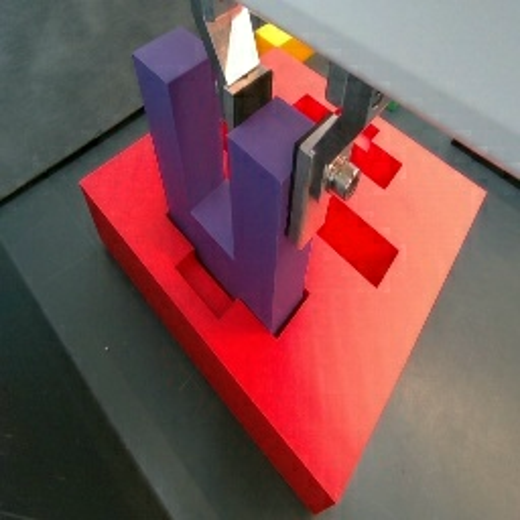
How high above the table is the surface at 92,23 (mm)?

It's 62 mm up.

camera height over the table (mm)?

The camera is at 223 mm.

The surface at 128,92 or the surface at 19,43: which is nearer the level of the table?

The surface at 128,92 is lower.

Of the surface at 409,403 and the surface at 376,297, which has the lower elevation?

The surface at 409,403 is lower.

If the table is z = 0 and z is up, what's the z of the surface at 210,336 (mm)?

It's 53 mm up.

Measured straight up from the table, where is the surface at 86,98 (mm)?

It's 28 mm up.

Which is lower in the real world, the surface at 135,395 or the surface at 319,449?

The surface at 135,395 is lower.

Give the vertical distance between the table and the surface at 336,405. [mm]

It's 53 mm up.

